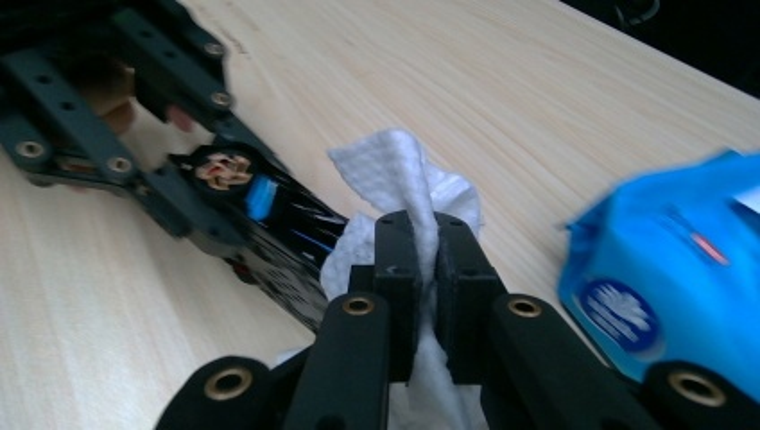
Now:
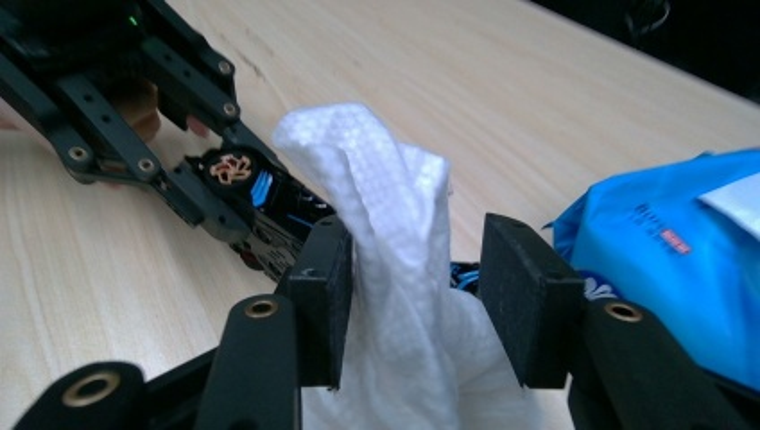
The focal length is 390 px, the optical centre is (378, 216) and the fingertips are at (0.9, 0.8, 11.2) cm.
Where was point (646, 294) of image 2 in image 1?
[676, 305]
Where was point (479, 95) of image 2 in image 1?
[481, 82]
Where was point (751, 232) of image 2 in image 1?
out of view
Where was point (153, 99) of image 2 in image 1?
[127, 84]
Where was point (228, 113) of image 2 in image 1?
[219, 104]
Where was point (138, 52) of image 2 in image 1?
[109, 26]
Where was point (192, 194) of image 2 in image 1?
[177, 201]
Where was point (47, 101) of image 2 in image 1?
out of view
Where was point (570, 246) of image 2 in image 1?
[589, 251]
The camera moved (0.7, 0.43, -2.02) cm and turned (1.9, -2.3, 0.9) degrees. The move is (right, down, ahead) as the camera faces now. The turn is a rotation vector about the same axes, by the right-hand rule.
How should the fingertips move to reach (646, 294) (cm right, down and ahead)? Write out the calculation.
Same point in image 1: (676, 305)
Lens distortion: small
Corrected for the turn = (676, 305) rotated by (-1.9, 2.3, -0.9) degrees = (706, 317)
Disparity in x = 706 - 646 = 60 px
Pixels from centre = 706 - 378 = 328 px
Depth = (focal length · move right - pixels from centre · move ahead) / disparity = (390 · 0.7 - 328 · (-2.02)) / 60 = (273 - (-662.56)) / 60 = 935.56 / 60 = 15.6 cm
Right of the camera = (x - centre x) · depth / focal length = (646 - 378) · 15.6 / 390 = 10.7 cm
Down from the camera = (y - centre y) · depth / focal length = (294 - 216) · 15.6 / 390 = 3.1 cm
Offset = (right, down, depth) - fingertips = (10.7, 3.1, 15.6) - (0.9, 0.8, 11.2) = (9.8, 2.3, 4.4) cm
Would closing now pinch that exact spot? no
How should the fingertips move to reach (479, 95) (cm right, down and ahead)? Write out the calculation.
Same point in image 1: (481, 82)
Lens distortion: small
Corrected for the turn = (481, 82) rotated by (-1.9, 2.3, -0.9) degrees = (495, 93)
Disparity in x = 495 - 479 = 16 px
Pixels from centre = 495 - 378 = 117 px
Depth = (focal length · move right - pixels from centre · move ahead) / disparity = (390 · 0.7 - 117 · (-2.02)) / 16 = (273 - (-236.34)) / 16 = 509.34 / 16 = 31.8 cm
Right of the camera = (x - centre x) · depth / focal length = (479 - 378) · 31.8 / 390 = 8.2 cm
Down from the camera = (y - centre y) · depth / focal length = (95 - 216) · 31.8 / 390 = -9.9 cm
Offset = (right, down, depth) - fingertips = (8.2, -9.9, 31.8) - (0.9, 0.8, 11.2) = (7.3, -10.7, 20.6) cm
Would closing now pinch that exact spot? no
